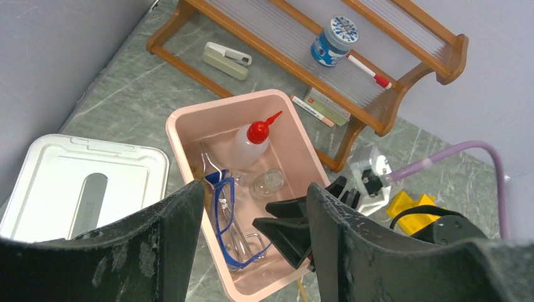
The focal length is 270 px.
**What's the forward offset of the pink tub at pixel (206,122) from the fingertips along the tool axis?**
248 mm from the fingertips.

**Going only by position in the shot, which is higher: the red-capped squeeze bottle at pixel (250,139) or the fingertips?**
The red-capped squeeze bottle at pixel (250,139) is higher in the shot.

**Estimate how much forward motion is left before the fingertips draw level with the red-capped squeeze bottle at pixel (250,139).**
Roughly 222 mm.

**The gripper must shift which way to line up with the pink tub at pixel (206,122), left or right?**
The pink tub at pixel (206,122)? left.

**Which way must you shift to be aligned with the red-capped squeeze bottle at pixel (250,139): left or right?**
Should be left.

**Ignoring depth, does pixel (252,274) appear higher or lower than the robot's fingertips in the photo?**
In the photo, pixel (252,274) appears lower than the robot's fingertips.

